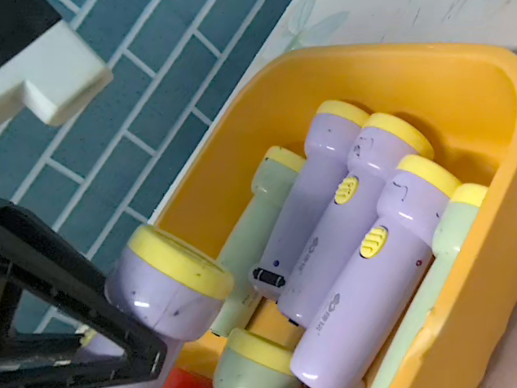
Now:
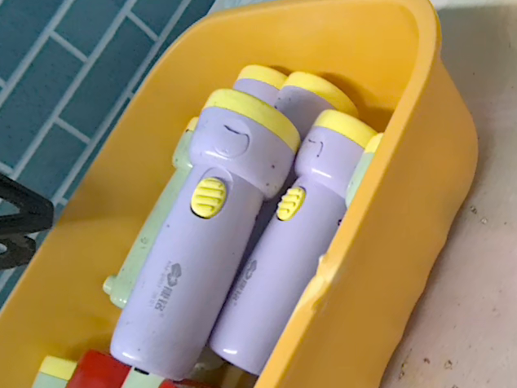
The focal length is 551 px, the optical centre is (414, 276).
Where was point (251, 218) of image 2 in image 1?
[335, 255]
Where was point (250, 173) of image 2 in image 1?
[342, 214]
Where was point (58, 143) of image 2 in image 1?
[125, 155]
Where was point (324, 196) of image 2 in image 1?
[406, 237]
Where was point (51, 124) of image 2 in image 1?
[120, 137]
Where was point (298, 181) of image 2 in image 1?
[380, 221]
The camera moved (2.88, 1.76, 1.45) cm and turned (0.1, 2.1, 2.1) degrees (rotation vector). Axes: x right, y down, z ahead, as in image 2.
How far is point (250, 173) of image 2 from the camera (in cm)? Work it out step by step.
Match in image 1: (342, 214)
Lens distortion: small, but non-square pixels can throw off triangulation
Estimated depth ≈ 24.9 cm
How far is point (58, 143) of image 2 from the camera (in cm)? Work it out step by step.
Match in image 1: (125, 155)
Lens distortion: small, but non-square pixels can throw off triangulation
Estimated depth ≈ 54.9 cm
